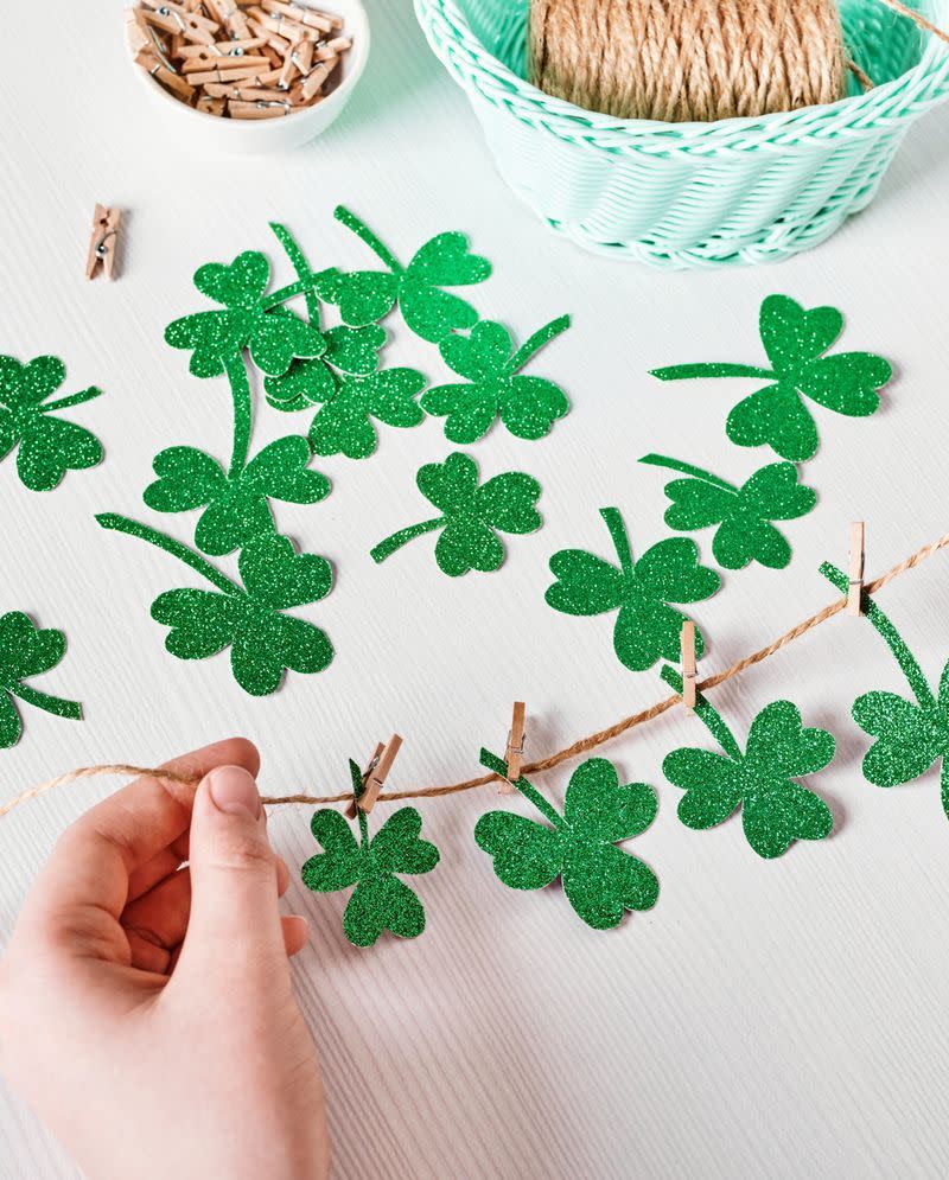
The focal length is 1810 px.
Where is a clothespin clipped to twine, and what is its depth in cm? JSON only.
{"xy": [688, 664], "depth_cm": 50.0}
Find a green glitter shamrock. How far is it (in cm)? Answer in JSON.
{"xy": [795, 378], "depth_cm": 55.5}
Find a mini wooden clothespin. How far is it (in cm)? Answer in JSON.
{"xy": [857, 569], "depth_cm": 50.0}
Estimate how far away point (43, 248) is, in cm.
58.0
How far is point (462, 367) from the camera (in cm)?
55.8
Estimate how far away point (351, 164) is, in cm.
59.5
